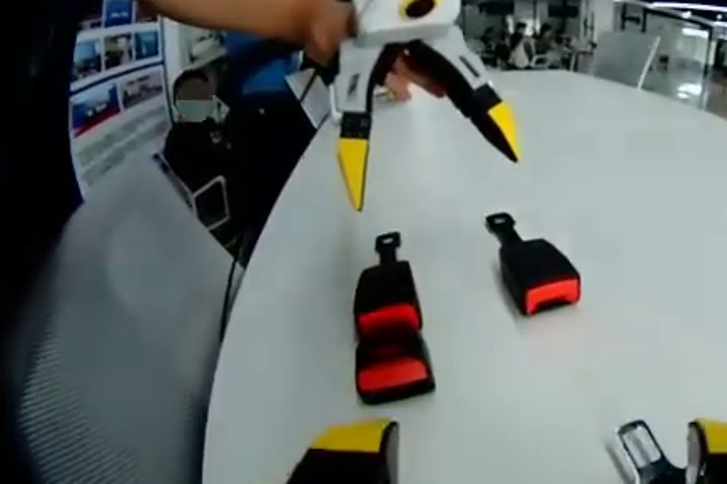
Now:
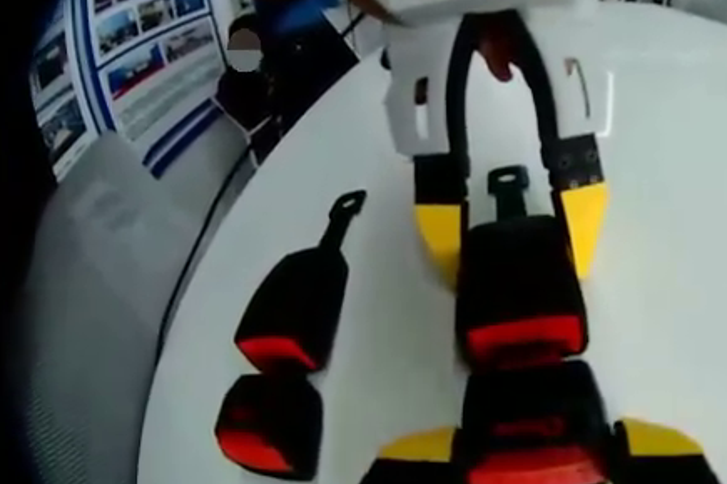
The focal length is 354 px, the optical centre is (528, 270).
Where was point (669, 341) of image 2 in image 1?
[616, 291]
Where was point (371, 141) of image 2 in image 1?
[379, 198]
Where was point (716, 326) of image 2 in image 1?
[639, 283]
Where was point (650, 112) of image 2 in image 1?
[580, 173]
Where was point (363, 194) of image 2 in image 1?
[397, 234]
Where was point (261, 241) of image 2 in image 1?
[311, 268]
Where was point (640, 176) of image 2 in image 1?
[581, 215]
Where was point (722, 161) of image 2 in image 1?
[631, 201]
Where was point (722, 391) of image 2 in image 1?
[650, 309]
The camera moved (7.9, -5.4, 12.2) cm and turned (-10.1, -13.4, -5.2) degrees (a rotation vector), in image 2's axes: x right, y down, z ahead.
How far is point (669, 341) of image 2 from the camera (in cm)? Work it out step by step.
Same point in image 1: (616, 291)
Lens distortion: too large to triangulate
Depth by eye ≈ 14.7 cm
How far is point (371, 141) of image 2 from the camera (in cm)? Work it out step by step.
Same point in image 1: (379, 198)
Lens distortion: too large to triangulate
Depth by eye ≈ 32.2 cm
